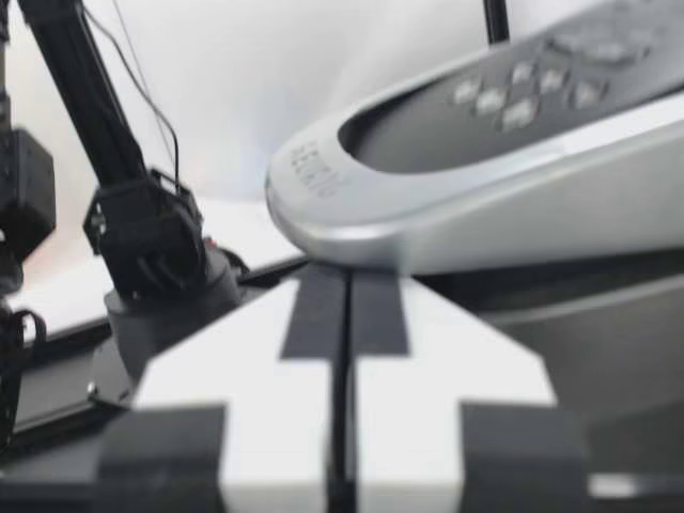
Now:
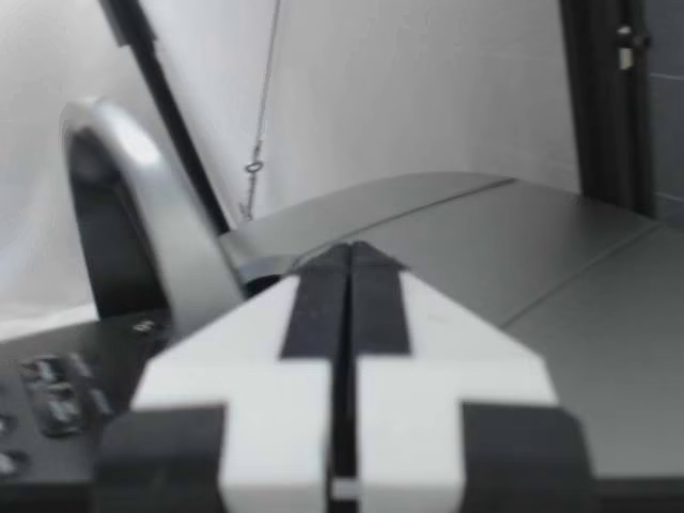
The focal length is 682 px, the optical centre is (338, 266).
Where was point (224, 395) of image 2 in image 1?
on the gripper
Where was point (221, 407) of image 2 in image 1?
on the gripper
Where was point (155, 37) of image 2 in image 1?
out of view
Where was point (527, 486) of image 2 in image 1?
on the gripper
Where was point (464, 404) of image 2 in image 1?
on the gripper
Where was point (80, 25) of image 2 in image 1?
out of view
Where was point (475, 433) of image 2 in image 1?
on the gripper
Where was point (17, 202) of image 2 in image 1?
[318, 105]
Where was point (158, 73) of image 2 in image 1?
out of view
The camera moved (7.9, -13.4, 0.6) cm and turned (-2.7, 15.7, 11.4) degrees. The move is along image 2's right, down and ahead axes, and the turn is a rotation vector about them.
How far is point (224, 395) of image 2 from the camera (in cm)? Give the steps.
Match in image 1: it moves with the camera, so can't triangulate
Depth by eye ≈ 6.6 cm
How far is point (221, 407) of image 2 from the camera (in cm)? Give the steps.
Match in image 1: it moves with the camera, so can't triangulate
Depth by eye ≈ 6.4 cm
